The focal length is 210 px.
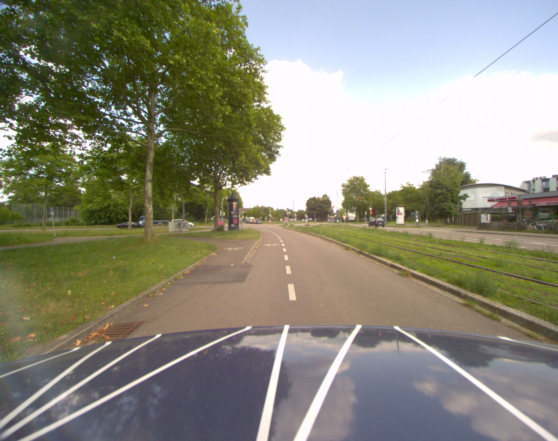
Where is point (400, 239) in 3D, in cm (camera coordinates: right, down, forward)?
(893, 140, 1523)

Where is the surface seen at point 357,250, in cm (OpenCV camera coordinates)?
(353, 133, 933)

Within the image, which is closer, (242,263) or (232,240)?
(242,263)

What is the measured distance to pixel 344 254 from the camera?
9.11 metres

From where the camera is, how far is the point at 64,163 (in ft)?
101

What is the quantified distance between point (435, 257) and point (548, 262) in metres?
3.27

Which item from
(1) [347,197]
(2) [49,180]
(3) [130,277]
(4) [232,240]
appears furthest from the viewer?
(1) [347,197]

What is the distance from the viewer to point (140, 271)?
615 cm

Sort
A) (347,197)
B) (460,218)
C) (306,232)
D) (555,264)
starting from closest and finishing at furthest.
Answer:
(555,264) → (306,232) → (460,218) → (347,197)

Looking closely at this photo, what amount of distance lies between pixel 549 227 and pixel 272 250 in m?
26.0

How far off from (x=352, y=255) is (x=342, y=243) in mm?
2543

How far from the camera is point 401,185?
63.6 meters

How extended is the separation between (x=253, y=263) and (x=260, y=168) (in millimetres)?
8481

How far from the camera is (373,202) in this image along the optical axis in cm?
7830

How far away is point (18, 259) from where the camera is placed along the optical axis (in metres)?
8.38

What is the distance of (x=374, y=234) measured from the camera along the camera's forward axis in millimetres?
19536

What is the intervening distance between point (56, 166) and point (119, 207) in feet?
76.6

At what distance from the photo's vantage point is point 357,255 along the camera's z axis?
27.5 feet

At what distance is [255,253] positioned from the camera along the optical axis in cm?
1035

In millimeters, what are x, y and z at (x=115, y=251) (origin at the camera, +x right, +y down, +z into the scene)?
(-7175, 1362, 9747)

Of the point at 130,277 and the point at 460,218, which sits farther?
the point at 460,218

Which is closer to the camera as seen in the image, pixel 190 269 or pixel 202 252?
pixel 190 269

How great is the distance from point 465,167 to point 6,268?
76913mm
